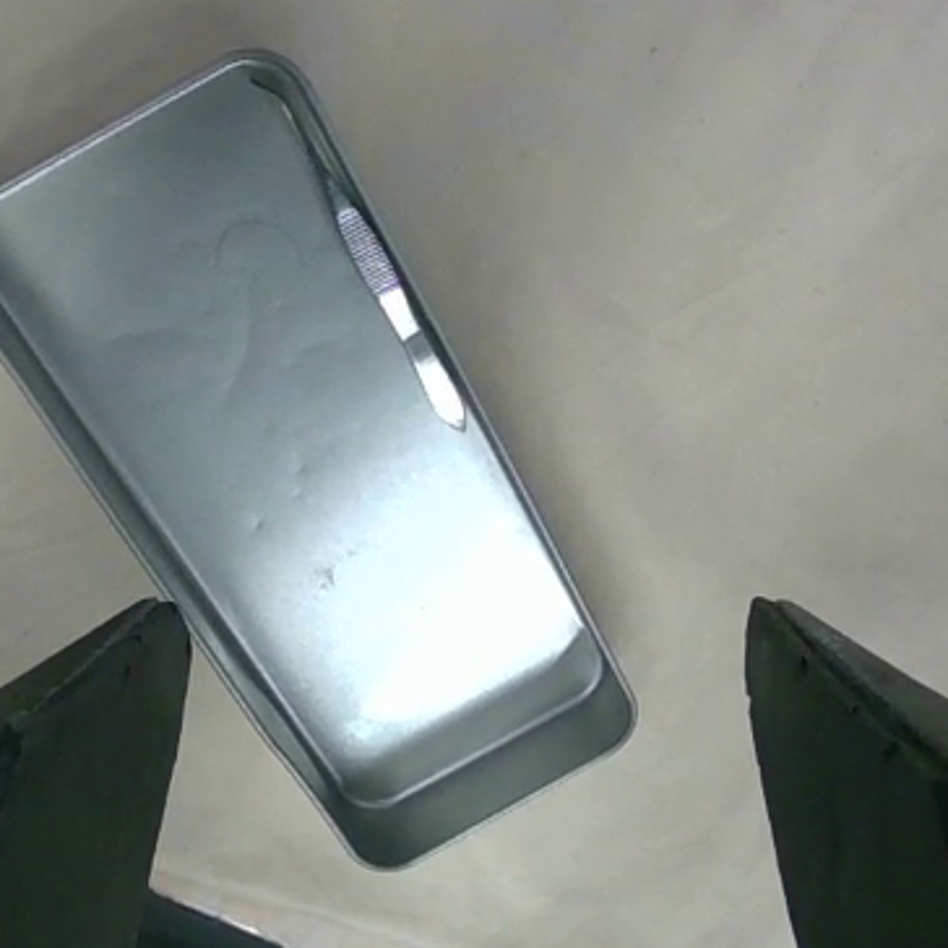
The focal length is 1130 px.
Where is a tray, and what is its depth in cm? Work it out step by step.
Position in the image: (173, 272)
Endpoints: (100, 134), (482, 818)
Size in the image = √((482 − 100)² + (818 − 134)²) = 783 px
Real size ≈ 20.3 cm
Distance = focal length × real size ÷ size in the image = 1130 × 20.3 ÷ 783 = 29.3 cm
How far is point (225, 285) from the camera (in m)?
0.272
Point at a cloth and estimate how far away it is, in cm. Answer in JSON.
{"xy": [701, 79], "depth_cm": 27.6}
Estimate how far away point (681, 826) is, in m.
0.353
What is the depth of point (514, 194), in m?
0.276
